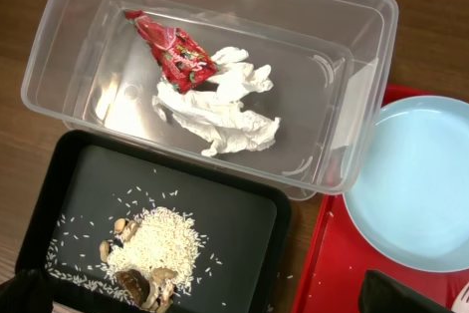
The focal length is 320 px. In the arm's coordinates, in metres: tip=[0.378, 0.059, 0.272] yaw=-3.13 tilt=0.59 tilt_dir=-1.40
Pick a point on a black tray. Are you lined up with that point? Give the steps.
Black tray: at (239, 209)
Going straight down, the gripper lands at: (230, 233)
Error right in the picture ≈ 0.009 m
Error up in the picture ≈ 0.027 m
Picture right, in the arm's axes = (cos(yaw), sin(yaw)) = (cos(-3.13), sin(-3.13)) = (-1.000, -0.012)
Picture up, in the arm's axes = (-sin(yaw), cos(yaw)) = (0.012, -1.000)
Move = error right × picture right + error up × picture up = 0.009 × (-1.000, -0.012) + 0.027 × (0.012, -1.000) = (-0.009, -0.027) m
New position = tip + move = (0.378, 0.059) + (-0.009, -0.027) = (0.369, 0.032) m
Length of the move = √((-0.009)² + (-0.027)²) = 0.028 m
Lined up (within 0.02 m)? 0.028 ≥ 0.02, so no
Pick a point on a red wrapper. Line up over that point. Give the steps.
Red wrapper: at (188, 67)
Going straight down, the gripper lands at: (230, 233)
Error right in the picture ≈ -0.046 m
Error up in the picture ≈ 0.185 m
Picture right, in the arm's axes = (cos(yaw), sin(yaw)) = (cos(-3.13), sin(-3.13)) = (-1.000, -0.012)
Picture up, in the arm's axes = (-sin(yaw), cos(yaw)) = (0.012, -1.000)
Move = error right × picture right + error up × picture up = -0.046 × (-1.000, -0.012) + 0.185 × (0.012, -1.000) = (0.048, -0.184) m
New position = tip + move = (0.378, 0.059) + (0.048, -0.184) = (0.426, -0.125) m
Length of the move = √(0.048² + (-0.184)²) = 0.190 m
Lined up already (within 0.02 m)? 0.190 ≥ 0.02, so no
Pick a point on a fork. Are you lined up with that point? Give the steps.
Fork: at (467, 304)
Going straight down, the gripper lands at: (230, 233)
Error right in the picture ≈ 0.246 m
Error up in the picture ≈ -0.070 m
Picture right, in the arm's axes = (cos(yaw), sin(yaw)) = (cos(-3.13), sin(-3.13)) = (-1.000, -0.012)
Picture up, in the arm's axes = (-sin(yaw), cos(yaw)) = (0.012, -1.000)
Move = error right × picture right + error up × picture up = 0.246 × (-1.000, -0.012) + (-0.070) × (0.012, -1.000) = (-0.247, 0.067) m
New position = tip + move = (0.378, 0.059) + (-0.247, 0.067) = (0.131, 0.126) m
Length of the move = √((-0.247)² + 0.067²) = 0.256 m
Lined up (within 0.02 m)? 0.256 ≥ 0.02, so no
